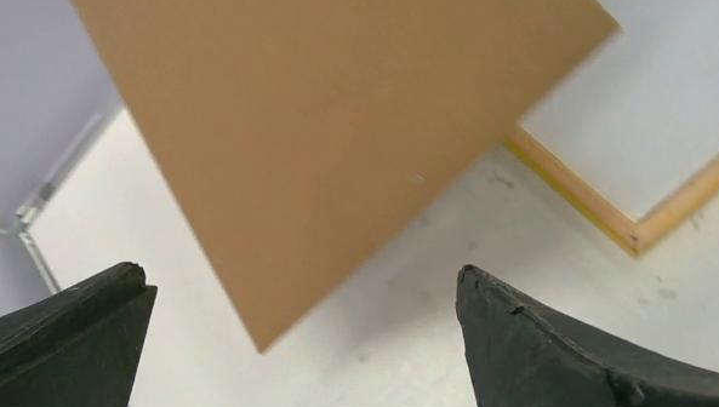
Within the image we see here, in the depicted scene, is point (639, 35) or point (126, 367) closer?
point (126, 367)

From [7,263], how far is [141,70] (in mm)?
448

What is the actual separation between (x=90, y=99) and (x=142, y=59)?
367mm

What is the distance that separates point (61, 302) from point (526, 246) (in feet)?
1.289

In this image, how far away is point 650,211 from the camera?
41.5 centimetres

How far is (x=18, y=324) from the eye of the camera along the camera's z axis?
91 millimetres

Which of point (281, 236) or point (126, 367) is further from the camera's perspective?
point (281, 236)

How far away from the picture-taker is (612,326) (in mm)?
405

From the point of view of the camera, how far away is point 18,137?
632 mm

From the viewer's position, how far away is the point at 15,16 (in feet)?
1.785

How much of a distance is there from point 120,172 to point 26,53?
17.0 centimetres

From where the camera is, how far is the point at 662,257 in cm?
40.7

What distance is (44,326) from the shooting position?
9.0 cm

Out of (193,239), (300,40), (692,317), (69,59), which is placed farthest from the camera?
(69,59)

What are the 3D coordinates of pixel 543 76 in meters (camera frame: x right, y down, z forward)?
(0.083, -0.057, 0.247)

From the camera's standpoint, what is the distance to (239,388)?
1.626ft

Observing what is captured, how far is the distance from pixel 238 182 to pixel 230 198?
12 millimetres

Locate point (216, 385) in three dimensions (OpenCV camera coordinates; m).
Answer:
(-0.142, 0.181, 0.505)

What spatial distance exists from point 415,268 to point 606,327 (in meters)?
0.155

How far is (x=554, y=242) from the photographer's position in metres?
0.435

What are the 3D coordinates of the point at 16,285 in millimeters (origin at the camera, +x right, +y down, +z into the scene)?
(-436, 104, 627)

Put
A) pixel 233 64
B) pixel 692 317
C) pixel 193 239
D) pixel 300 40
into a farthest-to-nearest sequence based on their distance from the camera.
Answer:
pixel 193 239 → pixel 692 317 → pixel 233 64 → pixel 300 40
